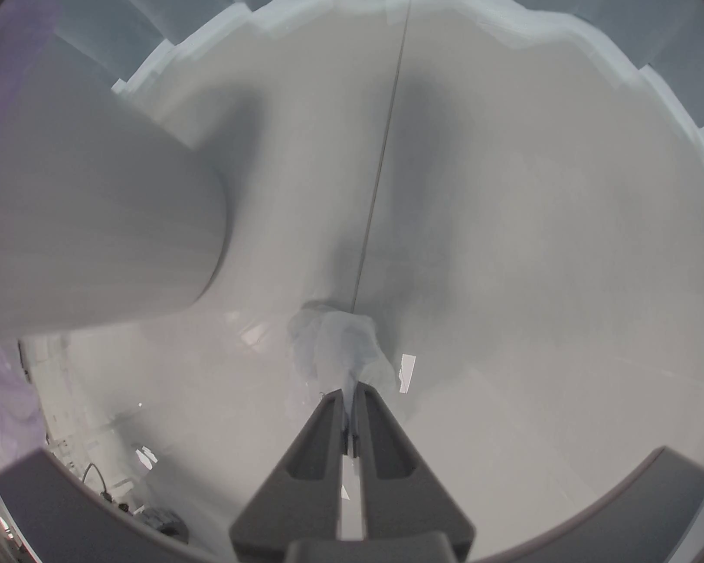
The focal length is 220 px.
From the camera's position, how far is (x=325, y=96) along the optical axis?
0.603ft

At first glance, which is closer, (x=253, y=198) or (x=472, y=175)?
(x=472, y=175)

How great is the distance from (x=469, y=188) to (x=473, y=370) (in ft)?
0.47

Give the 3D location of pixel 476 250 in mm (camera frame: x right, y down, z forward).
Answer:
(96, -24, 158)

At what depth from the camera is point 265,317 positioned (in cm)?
18.7

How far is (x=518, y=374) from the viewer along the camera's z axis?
0.15m

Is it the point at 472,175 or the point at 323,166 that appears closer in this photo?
the point at 472,175

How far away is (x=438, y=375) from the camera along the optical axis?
0.528 ft

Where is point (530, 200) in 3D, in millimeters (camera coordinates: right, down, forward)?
(147, -66, 148)

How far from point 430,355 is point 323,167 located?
17.8 centimetres

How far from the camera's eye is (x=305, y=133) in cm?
18.6

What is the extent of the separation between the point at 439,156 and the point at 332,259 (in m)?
0.12

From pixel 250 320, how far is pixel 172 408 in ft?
0.59

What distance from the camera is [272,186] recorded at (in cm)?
19.0

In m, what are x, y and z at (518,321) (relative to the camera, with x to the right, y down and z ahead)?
(0.130, 0.032, 0.150)

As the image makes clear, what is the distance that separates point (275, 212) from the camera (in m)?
0.19

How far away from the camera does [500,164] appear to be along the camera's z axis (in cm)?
15.4

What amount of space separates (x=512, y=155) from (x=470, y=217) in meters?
0.07

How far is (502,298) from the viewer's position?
15.3 cm

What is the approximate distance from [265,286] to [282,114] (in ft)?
0.57
